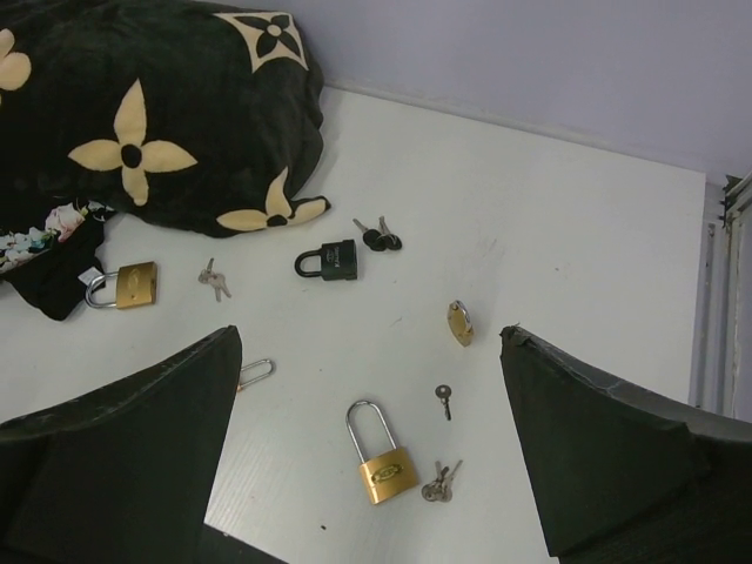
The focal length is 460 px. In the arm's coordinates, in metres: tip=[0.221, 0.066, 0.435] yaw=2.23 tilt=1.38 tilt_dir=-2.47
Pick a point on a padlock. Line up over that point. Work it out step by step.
Padlock: pixel (388, 475)
Spot straight below the gripper: (397, 473)
Offset right in the image ≈ -0.010 m
Offset up in the image ≈ -0.002 m
Image right, in the arm's axes = (cos(yaw), sin(yaw)) = (cos(2.23), sin(2.23)) = (-0.612, 0.790)
Image up, in the arm's axes = (-sin(yaw), cos(yaw)) = (-0.790, -0.612)
Move = offset right × image right + offset up × image up = -0.010 × (-0.612, 0.790) + (-0.002) × (-0.790, -0.612) = (0.008, -0.007) m
New position = tip + move = (0.221, 0.066) + (0.008, -0.007) = (0.229, 0.059) m
Length of the move = √(0.008² + (-0.007)²) = 0.011 m
Lined up already (within 0.02 m)? 0.011 < 0.02, so yes
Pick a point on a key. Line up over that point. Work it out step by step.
Key: pixel (442, 390)
Spot straight below the gripper: (397, 473)
Offset right in the image ≈ 0.057 m
Offset up in the image ≈ 0.096 m
Image right, in the arm's axes = (cos(yaw), sin(yaw)) = (cos(2.23), sin(2.23)) = (-0.612, 0.790)
Image up, in the arm's axes = (-sin(yaw), cos(yaw)) = (-0.790, -0.612)
Move = offset right × image right + offset up × image up = 0.057 × (-0.612, 0.790) + 0.096 × (-0.790, -0.612) = (-0.111, -0.014) m
New position = tip + move = (0.221, 0.066) + (-0.111, -0.014) = (0.110, 0.052) m
Length of the move = √((-0.111)² + (-0.014)²) = 0.112 m
Lined up already (within 0.02 m)? 0.112 ≥ 0.02, so no
